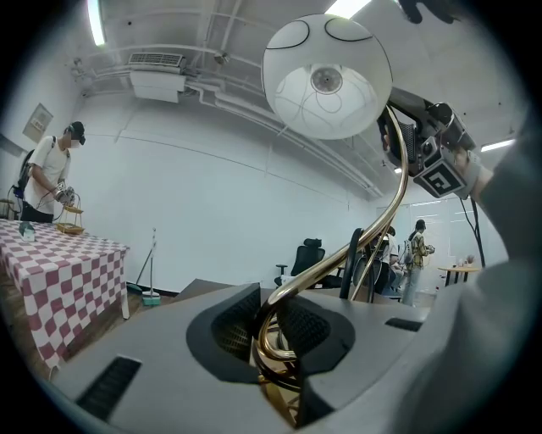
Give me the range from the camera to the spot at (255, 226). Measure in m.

2.020 meters

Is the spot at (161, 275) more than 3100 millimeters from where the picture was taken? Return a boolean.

false

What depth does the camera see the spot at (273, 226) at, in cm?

215.5 centimeters

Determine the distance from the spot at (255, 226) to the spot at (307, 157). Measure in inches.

75.6 inches

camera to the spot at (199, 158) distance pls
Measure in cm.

167.2 centimeters

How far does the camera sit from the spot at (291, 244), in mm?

2310 millimeters

